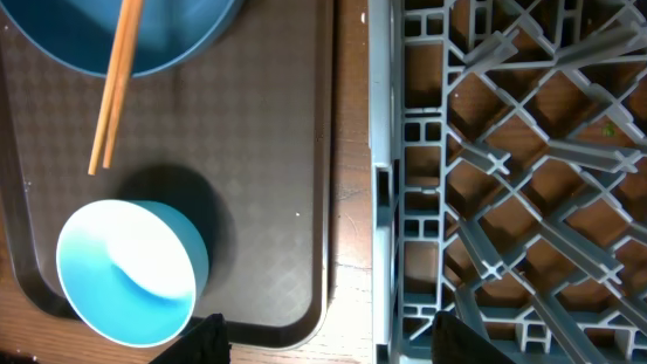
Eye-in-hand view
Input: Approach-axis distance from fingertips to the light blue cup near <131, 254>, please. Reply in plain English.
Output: That'd be 213 mm.
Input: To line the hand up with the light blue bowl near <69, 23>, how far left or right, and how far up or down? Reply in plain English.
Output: The offset is 187 mm to the left and 78 mm up.
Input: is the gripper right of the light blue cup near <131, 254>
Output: yep
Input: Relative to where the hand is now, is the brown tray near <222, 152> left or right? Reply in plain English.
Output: It's left for the brown tray near <222, 152>.
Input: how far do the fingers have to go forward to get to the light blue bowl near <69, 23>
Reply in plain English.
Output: Around 234 mm to go.
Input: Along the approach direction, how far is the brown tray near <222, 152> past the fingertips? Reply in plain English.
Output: Roughly 217 mm ahead of the tips.
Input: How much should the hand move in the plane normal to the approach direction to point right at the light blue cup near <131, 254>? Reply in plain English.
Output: Aligning the claw with the light blue cup near <131, 254> in the gripper's frame takes 170 mm to the left and 107 mm down.
